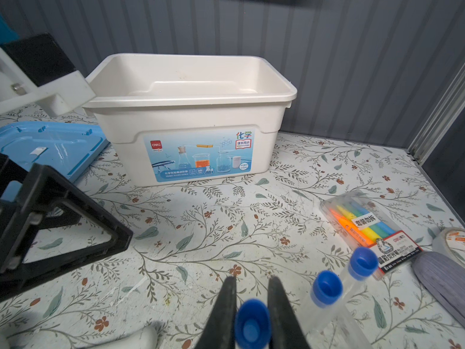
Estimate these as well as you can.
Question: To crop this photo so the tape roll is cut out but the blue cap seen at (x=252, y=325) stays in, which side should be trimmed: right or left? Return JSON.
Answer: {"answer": "right"}

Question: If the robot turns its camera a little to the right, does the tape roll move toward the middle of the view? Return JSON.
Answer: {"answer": "yes"}

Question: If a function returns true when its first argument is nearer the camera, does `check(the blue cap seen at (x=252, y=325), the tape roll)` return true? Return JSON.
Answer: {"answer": "yes"}

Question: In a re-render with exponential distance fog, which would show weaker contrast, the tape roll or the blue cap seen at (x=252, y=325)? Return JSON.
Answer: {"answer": "the tape roll"}

